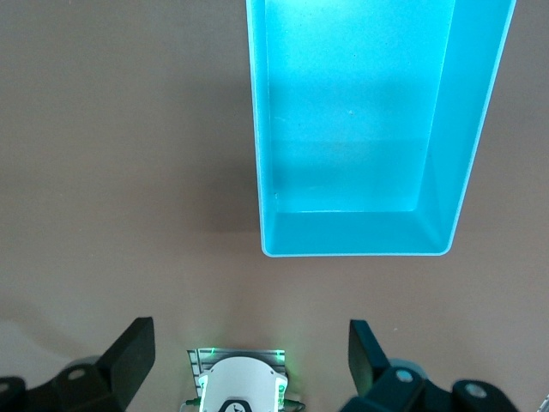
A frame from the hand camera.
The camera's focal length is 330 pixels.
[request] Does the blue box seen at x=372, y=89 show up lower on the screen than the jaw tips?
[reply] No.
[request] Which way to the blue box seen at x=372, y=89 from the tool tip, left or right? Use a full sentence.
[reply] In this image, the blue box seen at x=372, y=89 sits on the gripper's right.
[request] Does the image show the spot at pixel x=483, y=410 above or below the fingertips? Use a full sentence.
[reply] In the image, the spot at pixel x=483, y=410 is below the fingertips.
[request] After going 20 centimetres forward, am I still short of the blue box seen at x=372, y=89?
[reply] yes
